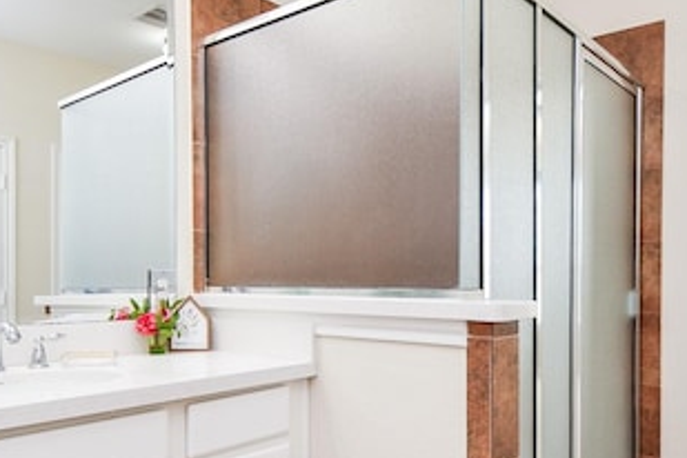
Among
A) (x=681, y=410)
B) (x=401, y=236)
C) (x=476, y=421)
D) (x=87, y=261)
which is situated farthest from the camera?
(x=681, y=410)

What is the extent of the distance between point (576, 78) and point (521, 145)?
0.52 m

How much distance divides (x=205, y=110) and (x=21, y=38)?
0.58 metres

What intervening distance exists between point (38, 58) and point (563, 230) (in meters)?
1.65

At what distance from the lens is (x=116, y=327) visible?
1.93 metres

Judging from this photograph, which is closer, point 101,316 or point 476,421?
point 476,421

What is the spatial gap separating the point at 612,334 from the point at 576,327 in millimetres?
372

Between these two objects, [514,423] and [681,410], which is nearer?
[514,423]

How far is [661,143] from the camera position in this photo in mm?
2484

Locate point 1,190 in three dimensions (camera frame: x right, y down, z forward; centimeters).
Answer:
(-94, -10, 174)

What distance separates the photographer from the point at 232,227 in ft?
6.75

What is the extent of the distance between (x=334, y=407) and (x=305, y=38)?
107cm

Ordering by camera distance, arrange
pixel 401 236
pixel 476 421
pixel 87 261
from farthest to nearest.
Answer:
1. pixel 87 261
2. pixel 401 236
3. pixel 476 421

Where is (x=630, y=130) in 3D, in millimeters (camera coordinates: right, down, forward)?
(1151, -389, 2478)

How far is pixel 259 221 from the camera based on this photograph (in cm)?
197

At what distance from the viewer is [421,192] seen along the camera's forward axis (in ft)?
5.08

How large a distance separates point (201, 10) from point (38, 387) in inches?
53.6

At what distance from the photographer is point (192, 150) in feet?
7.03

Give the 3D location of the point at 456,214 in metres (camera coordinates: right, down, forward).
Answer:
(0.27, -0.03, 1.47)

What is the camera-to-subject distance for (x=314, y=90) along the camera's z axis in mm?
1837

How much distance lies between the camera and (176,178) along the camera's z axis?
6.87 feet

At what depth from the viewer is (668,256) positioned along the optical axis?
96.2 inches
